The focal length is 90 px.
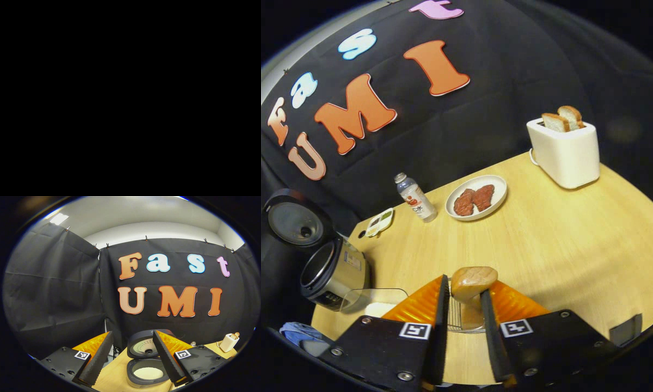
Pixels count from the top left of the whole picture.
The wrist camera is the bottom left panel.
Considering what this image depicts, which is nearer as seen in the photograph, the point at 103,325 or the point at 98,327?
the point at 98,327

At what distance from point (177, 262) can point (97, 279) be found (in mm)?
925

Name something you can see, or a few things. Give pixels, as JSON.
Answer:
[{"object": "rice cooker", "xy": [147, 370]}]

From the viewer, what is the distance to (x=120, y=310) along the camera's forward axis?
98.8 cm

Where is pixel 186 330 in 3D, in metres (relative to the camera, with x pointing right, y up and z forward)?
(0.536, -0.401, 0.633)

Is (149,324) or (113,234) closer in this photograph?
(149,324)

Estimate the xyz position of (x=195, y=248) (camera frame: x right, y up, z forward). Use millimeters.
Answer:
(701, 566, 621)

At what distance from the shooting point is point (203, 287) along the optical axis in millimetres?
593

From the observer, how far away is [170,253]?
739 millimetres

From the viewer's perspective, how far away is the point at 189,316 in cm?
63.8

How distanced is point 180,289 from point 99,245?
1.284 m

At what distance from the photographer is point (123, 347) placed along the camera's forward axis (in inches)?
40.89

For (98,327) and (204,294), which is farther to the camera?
(98,327)

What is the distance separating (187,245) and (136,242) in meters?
0.606

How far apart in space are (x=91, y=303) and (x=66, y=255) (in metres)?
0.616

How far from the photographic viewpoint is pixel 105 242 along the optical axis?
42.09 inches

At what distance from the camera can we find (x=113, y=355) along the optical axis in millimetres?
1009

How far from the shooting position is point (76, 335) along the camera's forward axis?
0.575m
